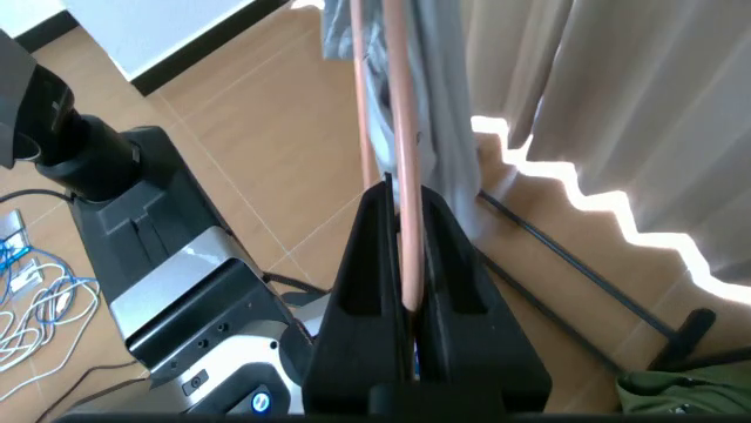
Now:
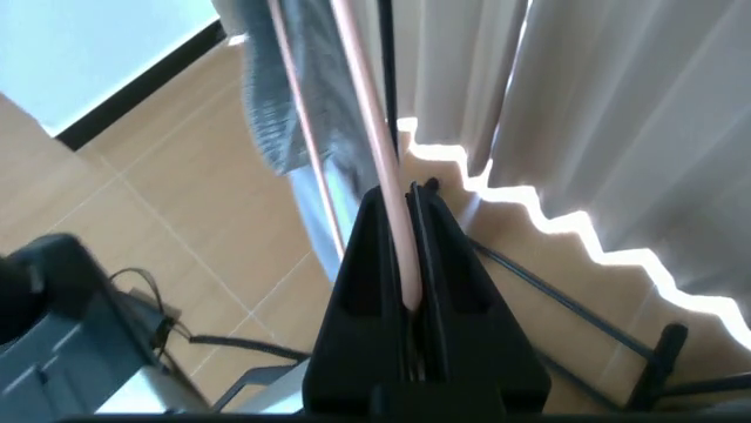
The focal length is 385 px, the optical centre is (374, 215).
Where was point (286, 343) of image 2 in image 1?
[318, 283]
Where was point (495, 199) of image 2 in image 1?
[532, 173]
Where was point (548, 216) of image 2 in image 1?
[585, 193]
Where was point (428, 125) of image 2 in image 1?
[475, 95]
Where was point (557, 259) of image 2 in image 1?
[589, 235]
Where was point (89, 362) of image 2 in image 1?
[171, 219]
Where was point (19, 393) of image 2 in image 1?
[119, 235]
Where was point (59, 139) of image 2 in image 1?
[133, 84]
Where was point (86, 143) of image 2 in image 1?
[155, 90]
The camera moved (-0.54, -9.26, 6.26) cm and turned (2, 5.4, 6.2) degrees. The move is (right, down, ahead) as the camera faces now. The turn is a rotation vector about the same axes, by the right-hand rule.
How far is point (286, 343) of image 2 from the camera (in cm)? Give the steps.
Match in image 1: (318, 283)
Lens distortion: small
Without the rotation = (318, 283) rotated by (-2, -5.4, -6.2) degrees = (289, 306)
Parallax in y = 306 - 343 = -37 px
Pixels from centre = 306 - 215 = 91 px
Depth = (focal length · move down - pixels from centre · move ahead) / parallax = (385 · (-9.26) - 91 · 6.26) / (-37) = (-3565.1 - 569.66) / (-37) = -4134.76 / (-37) = 111.8 cm
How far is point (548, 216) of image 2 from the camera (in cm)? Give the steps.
Match in image 1: (585, 193)
Lens distortion: small
Without the rotation = (585, 193) rotated by (-2, -5.4, -6.2) degrees = (537, 187)
Parallax in y = 187 - 216 = -29 px
Pixels from centre = 187 - 215 = -28 px
Depth = (focal length · move down - pixels from centre · move ahead) / parallax = (385 · (-9.26) - (-28) · 6.26) / (-29) = (-3565.1 - (-175.28)) / (-29) = -3389.82 / (-29) = 116.9 cm
